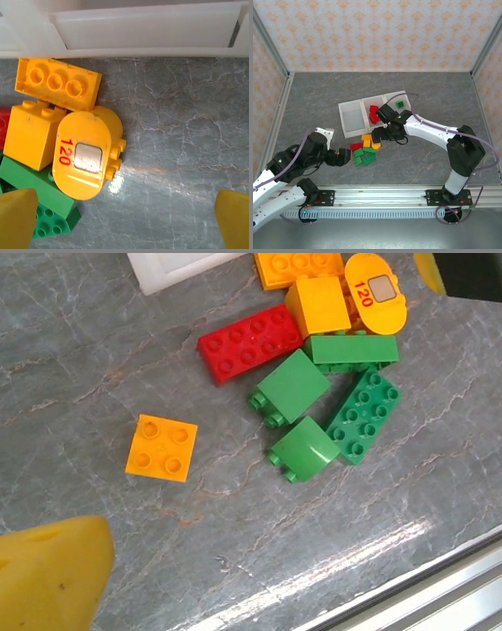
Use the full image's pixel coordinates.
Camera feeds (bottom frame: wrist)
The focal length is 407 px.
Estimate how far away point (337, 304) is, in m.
0.277
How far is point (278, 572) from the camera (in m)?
0.260
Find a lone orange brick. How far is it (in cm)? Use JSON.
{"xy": [162, 447], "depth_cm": 21.7}
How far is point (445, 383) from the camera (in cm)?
32.9
